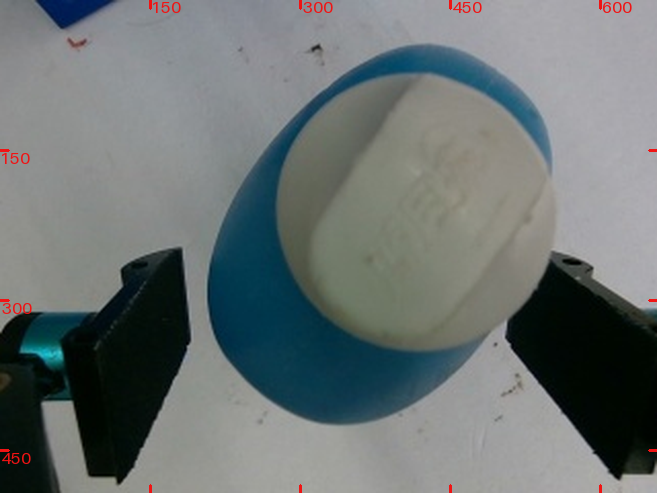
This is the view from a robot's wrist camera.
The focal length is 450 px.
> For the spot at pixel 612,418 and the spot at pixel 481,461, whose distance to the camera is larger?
the spot at pixel 481,461
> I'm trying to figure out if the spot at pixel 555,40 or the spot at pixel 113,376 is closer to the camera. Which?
the spot at pixel 113,376
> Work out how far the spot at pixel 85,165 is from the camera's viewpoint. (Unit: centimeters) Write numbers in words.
twenty-four centimetres
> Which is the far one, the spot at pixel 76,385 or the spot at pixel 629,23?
the spot at pixel 629,23
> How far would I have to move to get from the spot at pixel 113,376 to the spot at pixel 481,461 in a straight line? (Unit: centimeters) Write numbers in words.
twenty-two centimetres
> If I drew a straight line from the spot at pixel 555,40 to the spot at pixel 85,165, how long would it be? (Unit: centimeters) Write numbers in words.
twenty-eight centimetres
